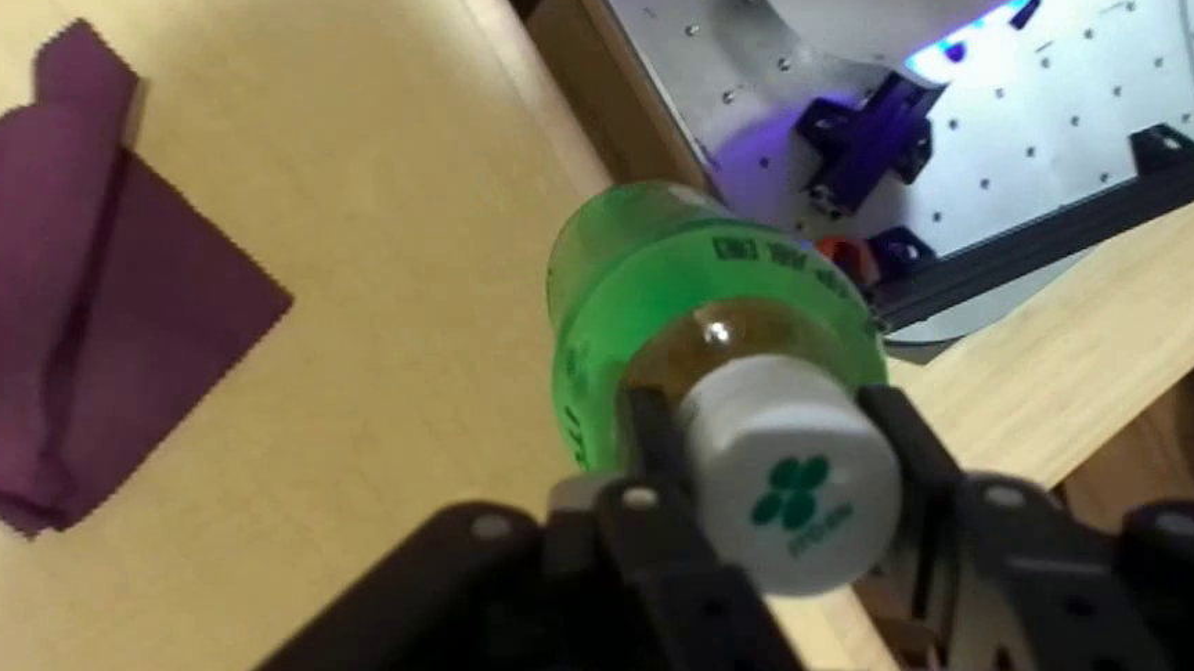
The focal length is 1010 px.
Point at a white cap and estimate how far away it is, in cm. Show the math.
Position in the image: (792, 455)
Edge pixels: (771, 355), (819, 592)
Apparent size = sqrt((819 - 771)^2 + (592 - 355)^2) = 242 px
True size ≈ 3.7 cm
Distance = focal length * true size / apparent size = 1010 * 3.7 / 242 = 15.4 cm
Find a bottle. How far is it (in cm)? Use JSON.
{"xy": [706, 310], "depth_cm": 17.6}
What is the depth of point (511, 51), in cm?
48.7
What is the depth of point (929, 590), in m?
0.14
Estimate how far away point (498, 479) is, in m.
0.47
